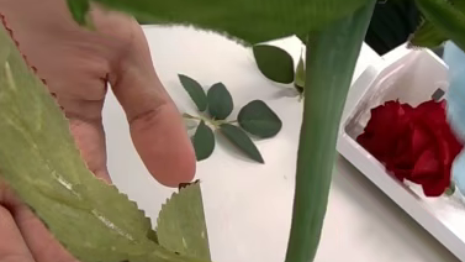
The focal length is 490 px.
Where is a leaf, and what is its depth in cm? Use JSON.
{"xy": [255, 118], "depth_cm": 54.5}
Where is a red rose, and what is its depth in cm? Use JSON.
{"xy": [424, 145], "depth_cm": 53.4}
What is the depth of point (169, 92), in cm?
50.7
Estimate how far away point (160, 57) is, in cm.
54.3
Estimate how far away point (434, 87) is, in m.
0.75
